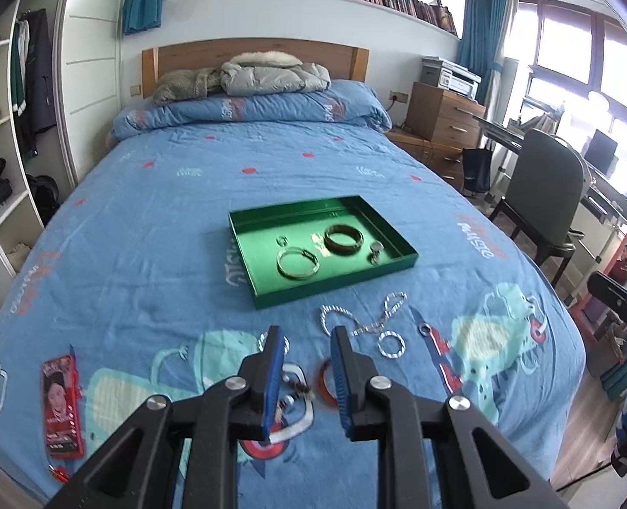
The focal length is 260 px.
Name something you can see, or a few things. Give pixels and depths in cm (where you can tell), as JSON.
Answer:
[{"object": "silver chain", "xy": [379, 328]}, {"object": "dark bangle", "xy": [343, 239]}, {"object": "green tray", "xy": [397, 263], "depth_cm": 43.7}, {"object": "small ring", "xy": [424, 328]}, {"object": "red phone-like case", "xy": [60, 408]}, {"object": "twisted silver ring", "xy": [392, 344]}]

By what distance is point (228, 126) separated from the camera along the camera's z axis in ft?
3.663

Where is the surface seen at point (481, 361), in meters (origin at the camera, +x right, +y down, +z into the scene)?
(0.269, 0.166, 0.330)

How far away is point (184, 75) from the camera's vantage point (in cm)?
103.4

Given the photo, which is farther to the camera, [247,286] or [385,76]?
[385,76]

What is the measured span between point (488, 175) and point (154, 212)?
2079mm

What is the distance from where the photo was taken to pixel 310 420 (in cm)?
26.6

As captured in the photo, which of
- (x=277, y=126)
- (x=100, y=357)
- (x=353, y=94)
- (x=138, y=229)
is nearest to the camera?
(x=100, y=357)

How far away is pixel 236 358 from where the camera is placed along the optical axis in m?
0.307

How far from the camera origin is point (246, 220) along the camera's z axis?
0.512 meters

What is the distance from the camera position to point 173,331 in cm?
31.8

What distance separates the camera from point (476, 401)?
276 mm

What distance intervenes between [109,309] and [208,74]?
1312 millimetres

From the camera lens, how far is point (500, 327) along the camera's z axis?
38.4 cm

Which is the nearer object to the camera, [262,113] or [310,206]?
[310,206]

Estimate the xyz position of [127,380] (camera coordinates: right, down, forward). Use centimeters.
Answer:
(-24.4, 16.4, 25.2)

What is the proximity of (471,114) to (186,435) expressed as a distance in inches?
88.52

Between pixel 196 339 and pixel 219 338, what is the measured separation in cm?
3.3
